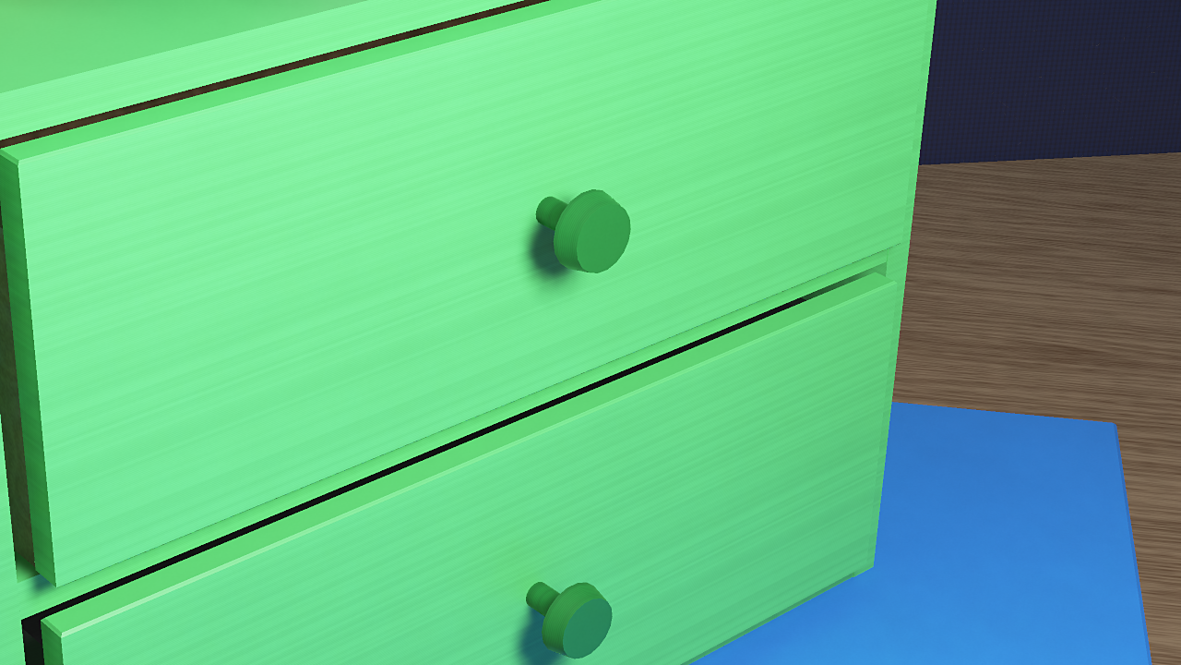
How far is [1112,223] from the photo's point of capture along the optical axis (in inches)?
131.03

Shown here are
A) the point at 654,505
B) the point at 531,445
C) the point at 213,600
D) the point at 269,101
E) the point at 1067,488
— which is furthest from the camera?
the point at 1067,488

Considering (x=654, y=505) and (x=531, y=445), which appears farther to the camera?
(x=654, y=505)

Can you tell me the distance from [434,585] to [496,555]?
2.8cm

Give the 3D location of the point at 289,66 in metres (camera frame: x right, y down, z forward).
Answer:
(-0.129, -0.114, 0.963)

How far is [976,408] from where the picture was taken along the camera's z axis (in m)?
2.820

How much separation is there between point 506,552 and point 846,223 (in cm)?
18.8

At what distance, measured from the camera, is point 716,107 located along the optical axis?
2.585 ft

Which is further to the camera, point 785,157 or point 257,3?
point 785,157

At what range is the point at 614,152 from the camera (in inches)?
29.95

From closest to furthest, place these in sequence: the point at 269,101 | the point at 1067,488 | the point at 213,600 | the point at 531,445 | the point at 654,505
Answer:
the point at 269,101
the point at 213,600
the point at 531,445
the point at 654,505
the point at 1067,488

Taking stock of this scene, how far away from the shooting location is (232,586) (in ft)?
2.342

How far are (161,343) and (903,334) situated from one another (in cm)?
239.4

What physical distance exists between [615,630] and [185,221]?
0.289 meters

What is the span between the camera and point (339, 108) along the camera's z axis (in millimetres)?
671

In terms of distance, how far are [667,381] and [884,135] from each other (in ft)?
0.428

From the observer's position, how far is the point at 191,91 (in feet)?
3.061

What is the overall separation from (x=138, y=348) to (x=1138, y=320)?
255.4cm

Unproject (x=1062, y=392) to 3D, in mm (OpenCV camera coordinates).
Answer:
(600, 77, 2864)

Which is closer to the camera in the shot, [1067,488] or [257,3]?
[257,3]

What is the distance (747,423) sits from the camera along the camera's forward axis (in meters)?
0.870

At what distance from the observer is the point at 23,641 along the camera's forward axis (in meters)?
0.713

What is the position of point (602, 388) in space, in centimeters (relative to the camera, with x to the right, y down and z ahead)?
(0.5, 2.0, 81.8)
